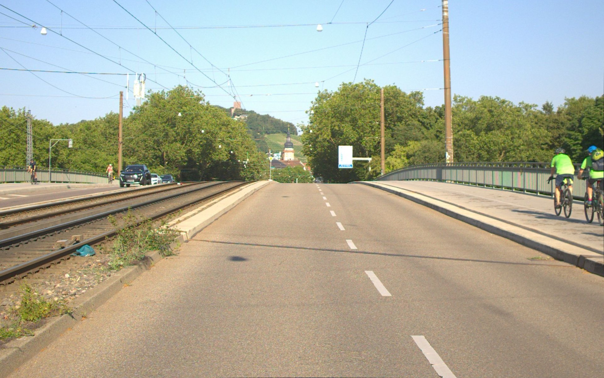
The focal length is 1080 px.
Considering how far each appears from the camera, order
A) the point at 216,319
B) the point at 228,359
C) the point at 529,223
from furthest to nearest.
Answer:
the point at 529,223 → the point at 216,319 → the point at 228,359

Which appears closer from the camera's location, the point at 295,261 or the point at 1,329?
the point at 1,329

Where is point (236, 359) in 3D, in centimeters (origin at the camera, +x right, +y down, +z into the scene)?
(-51, 139, 866)

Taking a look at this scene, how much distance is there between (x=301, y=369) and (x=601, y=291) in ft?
21.3

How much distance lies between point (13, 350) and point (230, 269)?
25.7 feet

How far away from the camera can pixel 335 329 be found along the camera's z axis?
10309 mm

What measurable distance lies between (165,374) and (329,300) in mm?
4713

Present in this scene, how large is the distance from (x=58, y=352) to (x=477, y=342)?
368 cm

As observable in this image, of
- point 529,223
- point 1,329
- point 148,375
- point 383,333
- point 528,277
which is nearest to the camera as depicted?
point 148,375

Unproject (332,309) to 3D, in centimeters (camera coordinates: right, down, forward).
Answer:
(35, 134, 1167)

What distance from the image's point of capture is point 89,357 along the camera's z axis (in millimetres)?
8714

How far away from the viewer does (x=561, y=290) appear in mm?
13705

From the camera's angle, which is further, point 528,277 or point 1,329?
point 528,277

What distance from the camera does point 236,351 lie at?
356 inches

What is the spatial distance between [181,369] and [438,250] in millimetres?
11734

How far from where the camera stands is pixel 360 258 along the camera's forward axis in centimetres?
1800

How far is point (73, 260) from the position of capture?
54.6 ft

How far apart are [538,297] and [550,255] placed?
5.76 m

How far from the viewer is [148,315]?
1118cm

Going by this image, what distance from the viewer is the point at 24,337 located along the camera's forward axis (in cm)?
871

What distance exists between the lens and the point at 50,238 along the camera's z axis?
21501 mm

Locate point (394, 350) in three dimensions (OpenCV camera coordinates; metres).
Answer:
(0.80, 1.40, 9.22)
